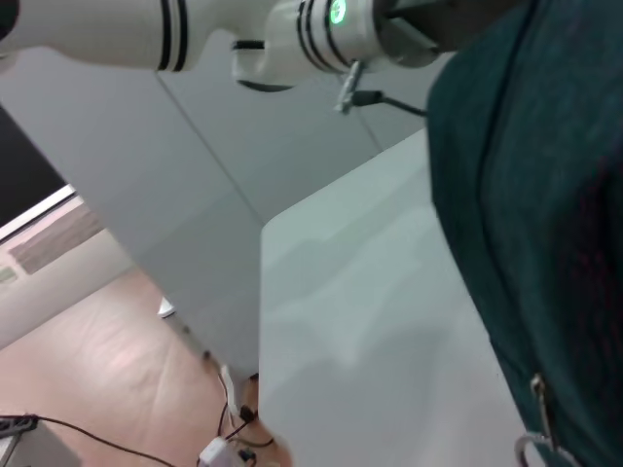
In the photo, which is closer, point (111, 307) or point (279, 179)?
point (279, 179)

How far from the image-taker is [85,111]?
1.362 metres

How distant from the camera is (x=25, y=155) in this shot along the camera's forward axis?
12.371 ft

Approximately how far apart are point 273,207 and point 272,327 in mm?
1003

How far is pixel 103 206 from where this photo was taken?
148.3 cm

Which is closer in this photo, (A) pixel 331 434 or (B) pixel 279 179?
(A) pixel 331 434

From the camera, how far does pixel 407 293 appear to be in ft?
1.405

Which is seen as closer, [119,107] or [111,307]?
[119,107]

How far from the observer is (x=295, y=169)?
1.441m

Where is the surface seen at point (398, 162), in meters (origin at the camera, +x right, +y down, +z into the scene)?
(0.088, -0.080, 0.647)

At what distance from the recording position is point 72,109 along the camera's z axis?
135.9 cm

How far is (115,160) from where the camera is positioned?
142.0cm

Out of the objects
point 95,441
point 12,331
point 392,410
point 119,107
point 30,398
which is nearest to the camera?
point 392,410

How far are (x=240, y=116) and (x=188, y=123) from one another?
12.4 centimetres

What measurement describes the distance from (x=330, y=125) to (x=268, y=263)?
835 mm

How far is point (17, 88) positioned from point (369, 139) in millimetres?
806

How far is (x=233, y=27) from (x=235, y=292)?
125.4 centimetres

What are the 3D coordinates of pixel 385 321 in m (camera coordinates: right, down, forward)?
(0.048, 0.061, 0.414)

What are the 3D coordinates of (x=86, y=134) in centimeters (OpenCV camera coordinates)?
(-54.2, -23.6, 138.8)

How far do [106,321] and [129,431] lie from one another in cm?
104.7

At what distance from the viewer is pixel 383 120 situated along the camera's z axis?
138.8 cm

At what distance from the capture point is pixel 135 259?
1.560 m

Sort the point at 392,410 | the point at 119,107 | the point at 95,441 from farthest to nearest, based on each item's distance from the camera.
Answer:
the point at 95,441, the point at 119,107, the point at 392,410
